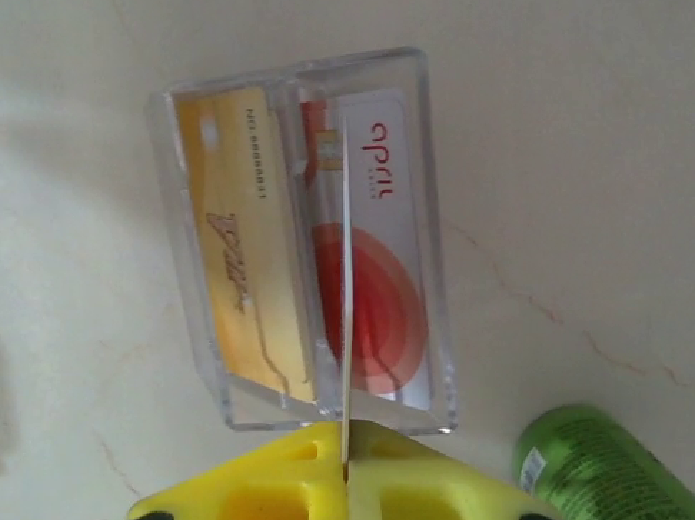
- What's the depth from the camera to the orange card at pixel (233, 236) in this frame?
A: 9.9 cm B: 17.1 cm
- B
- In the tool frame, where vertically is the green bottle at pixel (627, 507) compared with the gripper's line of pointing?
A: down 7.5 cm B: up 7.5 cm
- A
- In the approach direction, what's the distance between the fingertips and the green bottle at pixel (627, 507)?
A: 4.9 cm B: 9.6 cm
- A
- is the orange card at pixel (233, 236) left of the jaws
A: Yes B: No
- A
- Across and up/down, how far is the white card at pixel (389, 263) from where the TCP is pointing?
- Right 1.2 cm / up 0.2 cm
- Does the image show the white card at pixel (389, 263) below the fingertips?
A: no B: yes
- A
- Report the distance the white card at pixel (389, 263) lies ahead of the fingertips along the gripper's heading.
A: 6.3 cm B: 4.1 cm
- A
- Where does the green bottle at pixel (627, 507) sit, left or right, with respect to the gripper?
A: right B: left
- A
